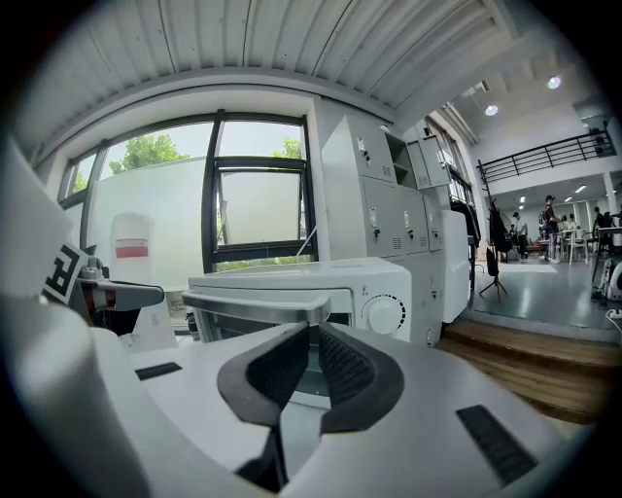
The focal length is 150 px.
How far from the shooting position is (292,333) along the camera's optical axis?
0.092 m

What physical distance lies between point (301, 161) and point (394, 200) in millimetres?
1000

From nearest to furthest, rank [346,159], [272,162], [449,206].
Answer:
[346,159] < [272,162] < [449,206]

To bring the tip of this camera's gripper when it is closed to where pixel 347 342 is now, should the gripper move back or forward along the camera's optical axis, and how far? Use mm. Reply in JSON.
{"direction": "back", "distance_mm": 27}

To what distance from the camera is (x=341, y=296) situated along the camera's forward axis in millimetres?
175

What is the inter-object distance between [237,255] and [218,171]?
77.9 centimetres

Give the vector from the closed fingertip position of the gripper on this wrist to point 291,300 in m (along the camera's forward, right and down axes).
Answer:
(0.086, -0.026, 0.015)

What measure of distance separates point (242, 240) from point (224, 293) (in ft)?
3.695

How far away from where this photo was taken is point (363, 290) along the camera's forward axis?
6.52 inches

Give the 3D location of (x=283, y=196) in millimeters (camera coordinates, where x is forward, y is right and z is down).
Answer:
(1370, -310, -520)

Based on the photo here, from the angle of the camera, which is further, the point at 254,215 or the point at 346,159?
the point at 254,215

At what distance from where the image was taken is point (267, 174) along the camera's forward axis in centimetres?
129.5

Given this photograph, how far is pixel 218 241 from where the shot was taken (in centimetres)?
109.3

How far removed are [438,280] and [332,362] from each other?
1292mm

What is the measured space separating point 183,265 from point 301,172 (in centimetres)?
138.4

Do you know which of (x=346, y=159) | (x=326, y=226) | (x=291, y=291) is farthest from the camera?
(x=326, y=226)

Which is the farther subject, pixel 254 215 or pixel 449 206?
pixel 449 206

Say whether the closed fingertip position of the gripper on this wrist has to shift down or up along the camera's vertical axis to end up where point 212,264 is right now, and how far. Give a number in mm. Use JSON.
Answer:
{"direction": "down", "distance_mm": 58}

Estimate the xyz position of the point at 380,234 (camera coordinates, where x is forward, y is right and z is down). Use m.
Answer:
(0.728, 0.343, -0.080)

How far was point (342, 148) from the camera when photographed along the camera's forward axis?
795 millimetres

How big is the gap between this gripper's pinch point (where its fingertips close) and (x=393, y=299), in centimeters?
10.9

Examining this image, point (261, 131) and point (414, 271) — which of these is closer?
point (414, 271)

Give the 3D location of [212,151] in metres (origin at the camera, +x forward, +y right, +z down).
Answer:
(1.007, -0.919, -0.886)

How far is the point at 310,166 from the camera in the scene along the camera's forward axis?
131.6 centimetres

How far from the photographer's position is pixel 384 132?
81.7 centimetres

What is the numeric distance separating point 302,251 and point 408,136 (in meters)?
2.341

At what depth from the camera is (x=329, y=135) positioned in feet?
3.741
